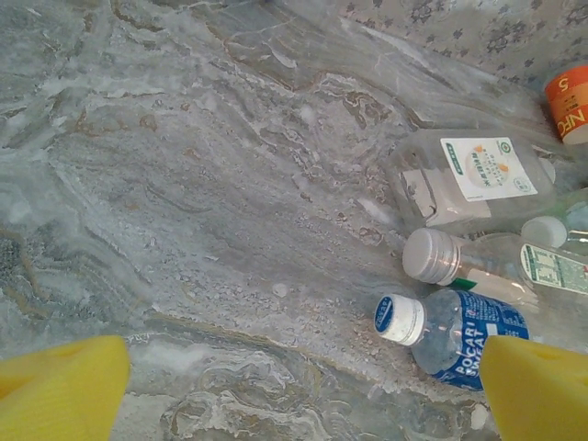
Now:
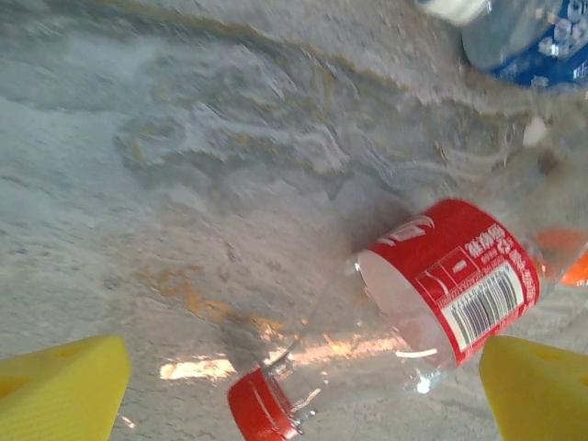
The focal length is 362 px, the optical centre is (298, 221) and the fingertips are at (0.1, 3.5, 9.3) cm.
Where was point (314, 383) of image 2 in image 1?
out of view
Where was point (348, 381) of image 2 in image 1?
out of view
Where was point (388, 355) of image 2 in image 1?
out of view
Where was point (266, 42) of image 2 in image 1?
[277, 348]
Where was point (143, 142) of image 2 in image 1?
[181, 420]
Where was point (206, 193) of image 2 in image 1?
out of view
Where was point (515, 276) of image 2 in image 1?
out of view
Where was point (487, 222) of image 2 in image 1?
out of view
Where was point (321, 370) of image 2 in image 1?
out of view
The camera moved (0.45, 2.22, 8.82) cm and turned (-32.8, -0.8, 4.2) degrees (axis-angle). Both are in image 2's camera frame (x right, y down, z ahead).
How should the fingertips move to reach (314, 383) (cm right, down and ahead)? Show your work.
Match in image 1: out of view, so can't triangulate
Estimated depth ≈ 15.0 cm
Right of the camera = (x - centre x) * depth / focal length = (314 - 298) * 15.0 / 362 = 0.7 cm
Down from the camera = (y - centre y) * depth / focal length = (383 - 221) * 15.0 / 362 = 6.7 cm
From the fingertips = (right, down, depth) - fingertips = (0.7, 6.7, 15.0) - (0.1, 3.5, 9.3) = (0.6, 3.2, 5.7) cm
Would closing now pinch that exact spot? no
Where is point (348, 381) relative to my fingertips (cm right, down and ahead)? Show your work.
Match in image 1: out of view, so can't triangulate
Estimated depth ≈ 15.3 cm
Right of the camera = (x - centre x) * depth / focal length = (348 - 298) * 15.3 / 362 = 2.1 cm
Down from the camera = (y - centre y) * depth / focal length = (381 - 221) * 15.3 / 362 = 6.8 cm
From the fingertips = (right, down, depth) - fingertips = (2.1, 6.8, 15.3) - (0.1, 3.5, 9.3) = (2.0, 3.3, 6.0) cm
Would closing now pinch that exact spot? no
